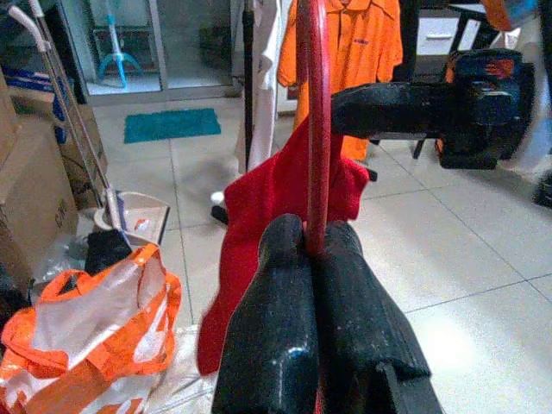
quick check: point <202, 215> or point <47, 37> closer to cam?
Point <47, 37>
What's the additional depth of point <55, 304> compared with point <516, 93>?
Approximately 52.3 cm
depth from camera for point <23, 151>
Approximately 92.6 cm
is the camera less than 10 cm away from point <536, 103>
No
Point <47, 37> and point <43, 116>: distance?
Approximately 26.8 cm
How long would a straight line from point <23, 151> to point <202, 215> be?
Approximately 58.2 cm
